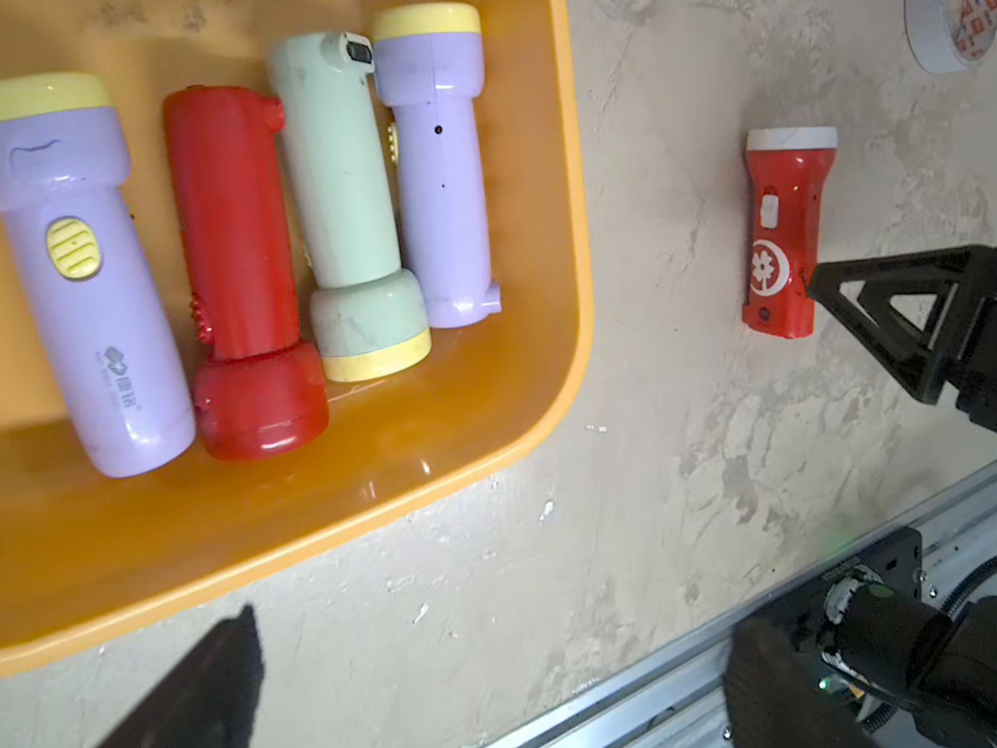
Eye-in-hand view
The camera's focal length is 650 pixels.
> By how much should the gripper move forward to bring its tips level with the red plastic flashlight seen at (x=790, y=154) in inches? Tell me briefly.
11.9 in ahead.
> If the hand keeps moving straight where it points, how far until the fingertips are level with the lilac flashlight seen at (x=428, y=37) in inches? Tell me briefly.
About 7.7 in, forward only.
> Give me the in-plane correction for aiming the gripper at the lilac flashlight seen at (x=428, y=37). Use inches. Tell me briefly.
1.1 in left and 2.3 in up, then it's aligned.
